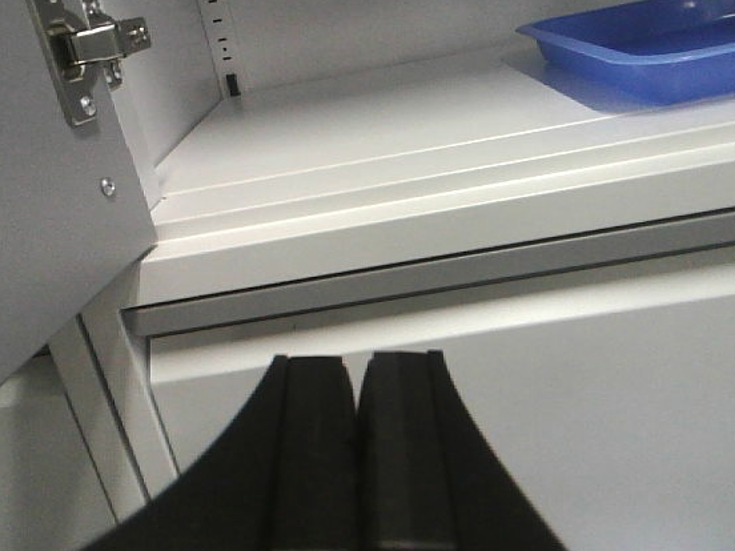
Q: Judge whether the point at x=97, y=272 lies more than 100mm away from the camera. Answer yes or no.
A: yes
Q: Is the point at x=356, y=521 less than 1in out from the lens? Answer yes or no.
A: no
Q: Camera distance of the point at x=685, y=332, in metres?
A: It's about 0.334m away.
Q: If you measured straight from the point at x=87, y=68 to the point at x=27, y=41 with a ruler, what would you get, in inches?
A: It's about 1.4in.
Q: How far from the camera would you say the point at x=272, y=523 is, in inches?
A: 3.0in.
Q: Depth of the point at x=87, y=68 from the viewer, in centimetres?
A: The camera is 27.9cm from the point at x=87, y=68.
